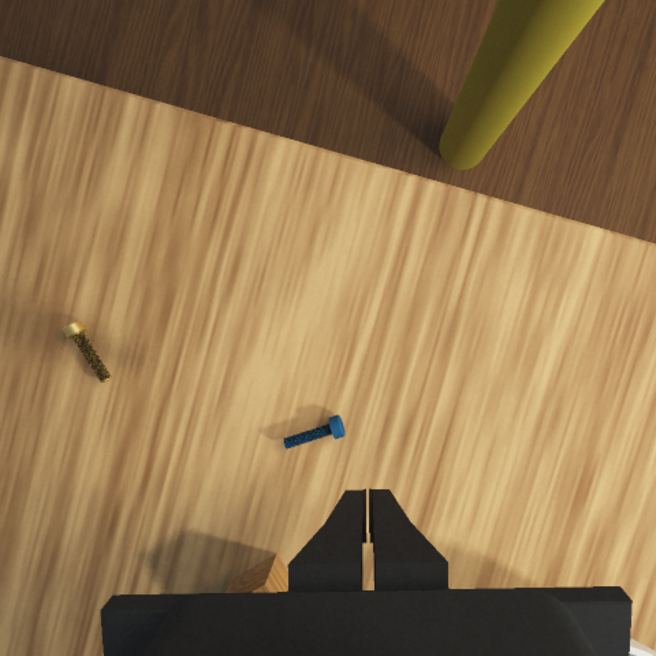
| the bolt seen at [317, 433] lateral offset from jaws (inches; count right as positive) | -1 |
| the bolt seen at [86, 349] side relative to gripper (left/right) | left |
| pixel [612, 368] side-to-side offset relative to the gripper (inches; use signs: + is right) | +5 |
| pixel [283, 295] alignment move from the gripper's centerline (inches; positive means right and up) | (-2, +3) |
